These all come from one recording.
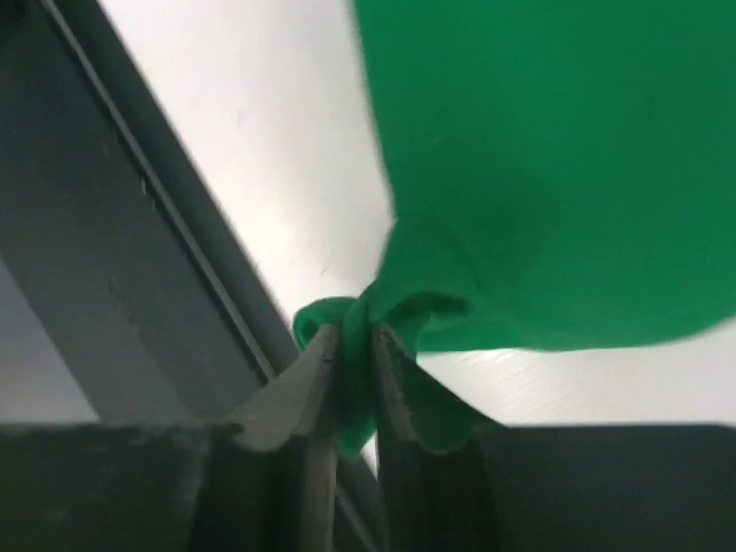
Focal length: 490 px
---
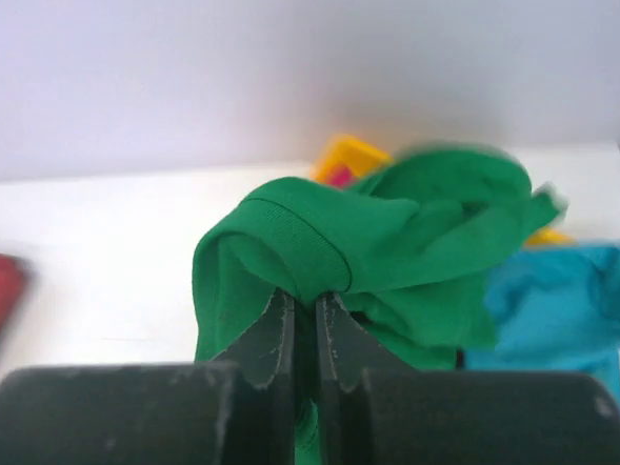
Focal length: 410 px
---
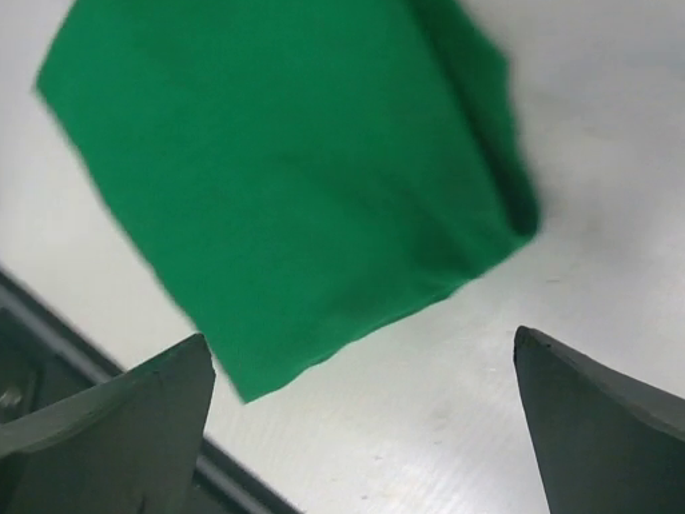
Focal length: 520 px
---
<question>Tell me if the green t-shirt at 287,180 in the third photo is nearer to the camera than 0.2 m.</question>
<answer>No.</answer>
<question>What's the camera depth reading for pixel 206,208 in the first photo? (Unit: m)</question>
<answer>The range from the camera to pixel 206,208 in the first photo is 0.339 m.</answer>
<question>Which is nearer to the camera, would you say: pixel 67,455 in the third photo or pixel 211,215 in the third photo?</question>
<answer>Of pixel 67,455 in the third photo and pixel 211,215 in the third photo, the camera is closer to pixel 67,455 in the third photo.</answer>
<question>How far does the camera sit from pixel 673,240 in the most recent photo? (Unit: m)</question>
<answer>Relative to the camera, pixel 673,240 in the most recent photo sits at a depth of 0.202 m.</answer>
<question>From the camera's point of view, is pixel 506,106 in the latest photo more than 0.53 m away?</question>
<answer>No.</answer>
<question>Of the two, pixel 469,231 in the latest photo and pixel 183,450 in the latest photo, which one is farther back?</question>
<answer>Of pixel 469,231 in the latest photo and pixel 183,450 in the latest photo, the one sitting further away is pixel 469,231 in the latest photo.</answer>
